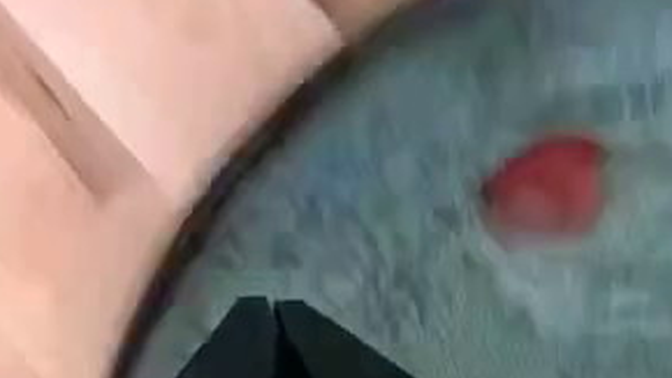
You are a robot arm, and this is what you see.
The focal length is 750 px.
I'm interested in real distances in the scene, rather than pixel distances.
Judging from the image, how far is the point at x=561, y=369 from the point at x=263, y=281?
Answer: around 52 millimeters
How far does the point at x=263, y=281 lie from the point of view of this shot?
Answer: around 136 millimeters
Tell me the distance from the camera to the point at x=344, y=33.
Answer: around 135 millimeters
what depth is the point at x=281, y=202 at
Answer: around 135 millimeters
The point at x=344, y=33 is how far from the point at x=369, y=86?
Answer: around 11 millimeters
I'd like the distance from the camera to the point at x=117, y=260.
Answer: around 137 millimeters
